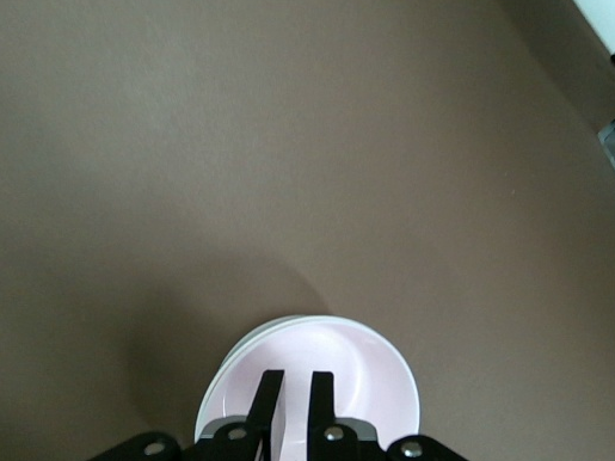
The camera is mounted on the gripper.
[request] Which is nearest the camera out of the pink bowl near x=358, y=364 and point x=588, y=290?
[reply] The pink bowl near x=358, y=364.
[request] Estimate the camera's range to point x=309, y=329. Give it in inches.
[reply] 10in.
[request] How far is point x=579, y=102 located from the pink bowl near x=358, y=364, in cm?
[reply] 24cm.
